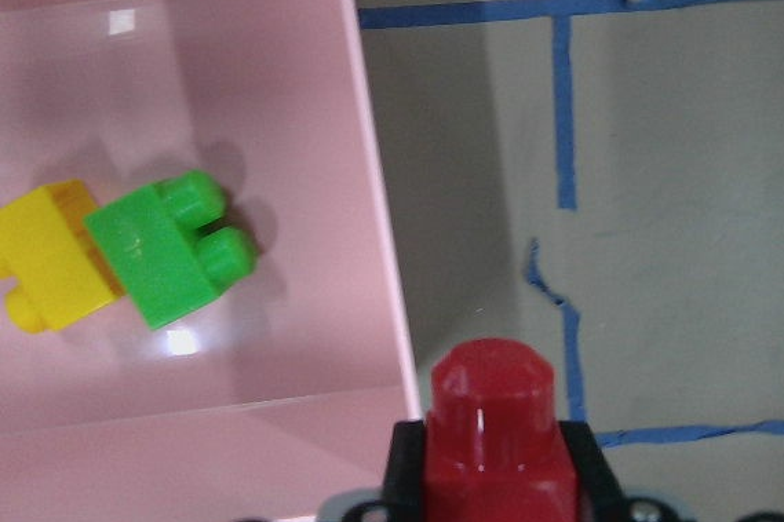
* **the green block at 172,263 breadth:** 5.7 centimeters.
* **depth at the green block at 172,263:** 30.5 centimeters.
